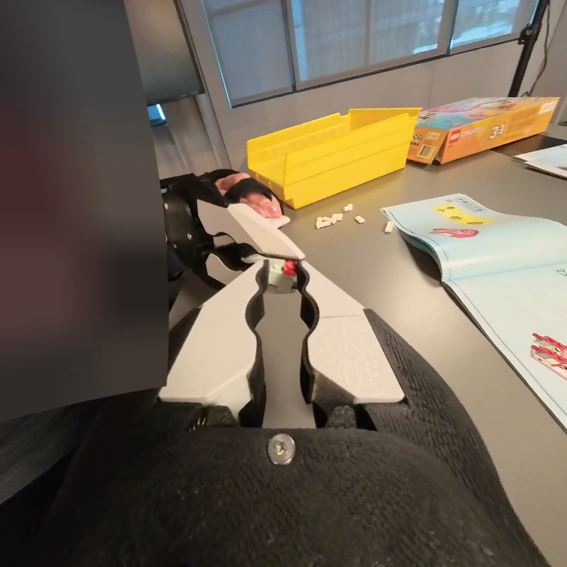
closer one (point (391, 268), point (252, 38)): Point (391, 268)
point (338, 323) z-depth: 8.8 centimetres
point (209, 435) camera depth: 5.2 centimetres
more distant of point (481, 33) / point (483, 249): Point (481, 33)
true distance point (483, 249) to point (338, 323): 24.3 centimetres
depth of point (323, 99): 252.0 centimetres
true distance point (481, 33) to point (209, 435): 382.6 centimetres
